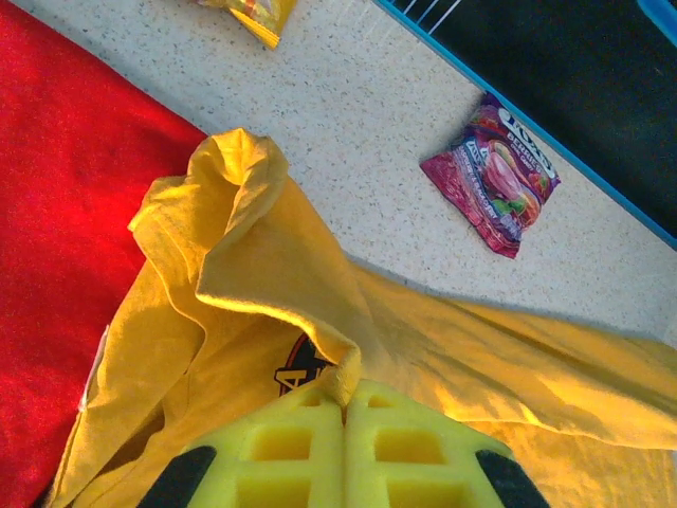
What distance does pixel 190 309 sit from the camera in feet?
0.727

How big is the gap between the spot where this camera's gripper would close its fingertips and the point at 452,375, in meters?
0.243

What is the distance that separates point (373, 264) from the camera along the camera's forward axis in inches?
13.51

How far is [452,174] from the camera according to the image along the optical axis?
388 millimetres

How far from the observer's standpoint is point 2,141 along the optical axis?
0.209m

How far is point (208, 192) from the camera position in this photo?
221 mm

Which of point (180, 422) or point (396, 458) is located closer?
point (396, 458)

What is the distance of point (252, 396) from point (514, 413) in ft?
0.711

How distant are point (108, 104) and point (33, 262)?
9.7 centimetres

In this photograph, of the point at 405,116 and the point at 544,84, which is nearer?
the point at 405,116

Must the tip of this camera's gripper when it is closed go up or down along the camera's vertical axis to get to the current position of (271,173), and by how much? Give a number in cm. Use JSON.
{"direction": "up", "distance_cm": 6.9}

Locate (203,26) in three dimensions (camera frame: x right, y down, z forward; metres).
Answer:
(-0.108, -0.181, 0.326)

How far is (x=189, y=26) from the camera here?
32.1cm

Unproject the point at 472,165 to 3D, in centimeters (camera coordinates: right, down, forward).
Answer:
(12.7, -8.3, 38.9)

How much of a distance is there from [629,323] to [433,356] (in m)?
0.331

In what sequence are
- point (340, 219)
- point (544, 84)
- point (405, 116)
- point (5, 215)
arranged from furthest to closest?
point (544, 84)
point (405, 116)
point (340, 219)
point (5, 215)

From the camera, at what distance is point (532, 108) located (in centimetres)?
51.5

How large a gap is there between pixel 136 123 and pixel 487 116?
1.100ft

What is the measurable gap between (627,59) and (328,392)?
52.0 centimetres

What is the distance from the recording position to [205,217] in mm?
220

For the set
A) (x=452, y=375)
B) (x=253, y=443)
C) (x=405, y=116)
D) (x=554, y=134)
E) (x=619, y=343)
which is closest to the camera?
(x=253, y=443)

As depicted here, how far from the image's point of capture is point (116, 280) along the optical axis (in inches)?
8.83

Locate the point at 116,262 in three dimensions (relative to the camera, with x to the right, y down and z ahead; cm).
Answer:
(-12.2, 0.5, 22.6)

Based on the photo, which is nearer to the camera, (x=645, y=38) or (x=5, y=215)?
(x=5, y=215)

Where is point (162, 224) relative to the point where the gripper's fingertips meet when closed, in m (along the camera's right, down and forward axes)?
(-0.095, -0.049, 0.124)

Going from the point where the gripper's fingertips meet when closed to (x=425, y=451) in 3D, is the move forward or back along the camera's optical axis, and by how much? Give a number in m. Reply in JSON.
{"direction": "back", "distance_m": 0.023}

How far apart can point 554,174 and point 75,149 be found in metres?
0.449
